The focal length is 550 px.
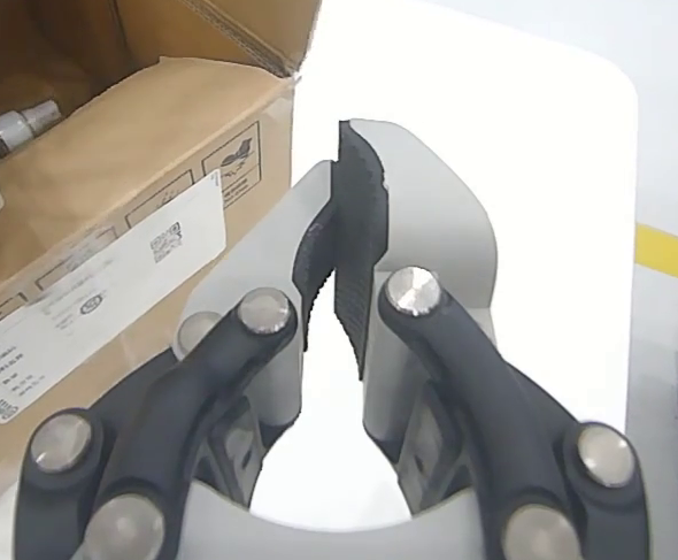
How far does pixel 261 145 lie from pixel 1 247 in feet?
0.38

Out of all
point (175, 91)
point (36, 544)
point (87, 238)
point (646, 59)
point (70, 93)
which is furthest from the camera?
point (646, 59)

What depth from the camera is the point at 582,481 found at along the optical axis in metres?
0.07

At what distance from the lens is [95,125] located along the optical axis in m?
0.25

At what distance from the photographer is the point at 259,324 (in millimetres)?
87

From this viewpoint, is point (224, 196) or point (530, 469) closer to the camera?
point (530, 469)

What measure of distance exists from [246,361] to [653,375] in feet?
3.71

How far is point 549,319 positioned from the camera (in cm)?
38.2

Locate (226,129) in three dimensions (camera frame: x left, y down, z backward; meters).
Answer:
(0.052, -0.063, -0.233)

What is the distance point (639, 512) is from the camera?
71mm

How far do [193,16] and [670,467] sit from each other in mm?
1054

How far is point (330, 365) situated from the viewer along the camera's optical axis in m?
0.36

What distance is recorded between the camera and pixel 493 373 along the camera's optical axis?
0.257 feet

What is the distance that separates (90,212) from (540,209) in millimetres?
324

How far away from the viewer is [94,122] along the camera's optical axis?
247 mm

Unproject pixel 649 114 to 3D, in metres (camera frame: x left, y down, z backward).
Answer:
(-0.768, -0.398, -1.310)

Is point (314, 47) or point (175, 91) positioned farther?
point (314, 47)

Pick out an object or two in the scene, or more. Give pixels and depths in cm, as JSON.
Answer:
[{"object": "cardboard box", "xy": [171, 121], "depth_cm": 24.1}]
